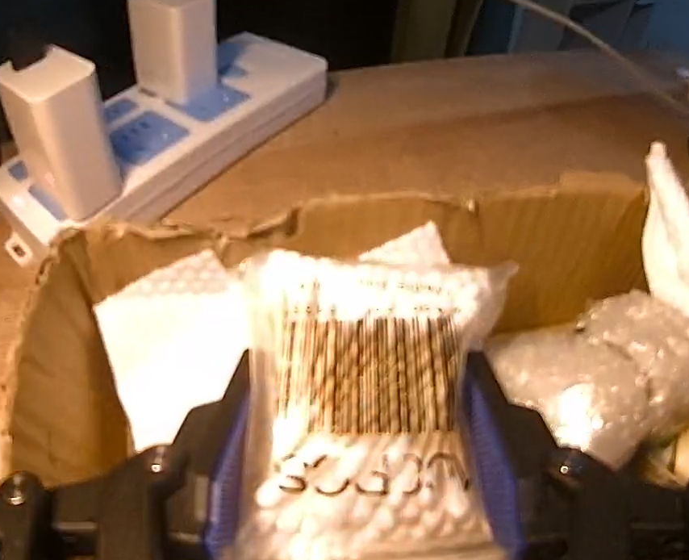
From the look of it, the point at (674,430) is 11.7 cm from the camera.
From the look of it, the point at (653,462) is 12.7 cm from the camera.
From the look of it, the point at (66,424) is 10.4 cm from the camera.
From the look of it, the point at (360,481) is 8.9 cm from the camera.
From the look of it, the point at (686,140) is 30.9 cm from the camera.
